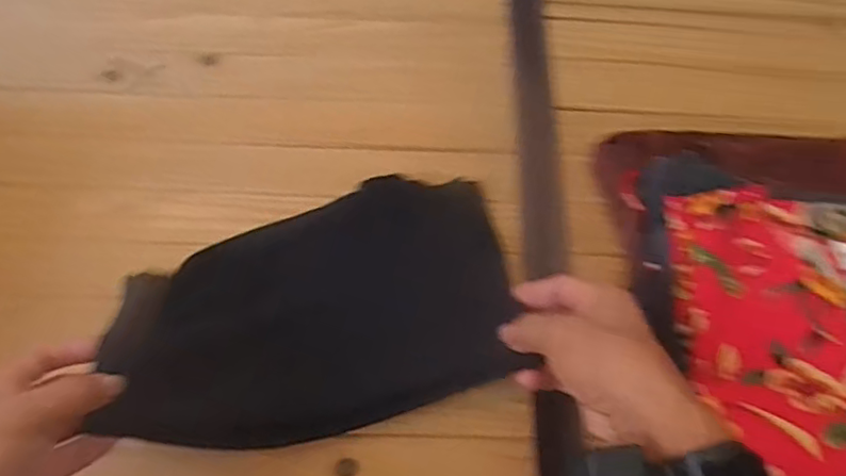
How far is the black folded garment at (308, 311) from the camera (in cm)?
48.2
